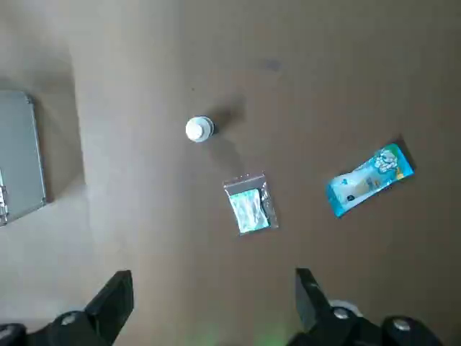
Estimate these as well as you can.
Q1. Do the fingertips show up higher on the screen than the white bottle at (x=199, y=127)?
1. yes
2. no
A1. 2

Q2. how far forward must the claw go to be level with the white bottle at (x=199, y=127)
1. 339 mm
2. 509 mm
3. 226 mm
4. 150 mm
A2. 1

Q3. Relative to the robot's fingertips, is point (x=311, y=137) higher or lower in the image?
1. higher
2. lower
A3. 1

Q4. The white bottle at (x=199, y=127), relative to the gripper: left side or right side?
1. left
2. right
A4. 1

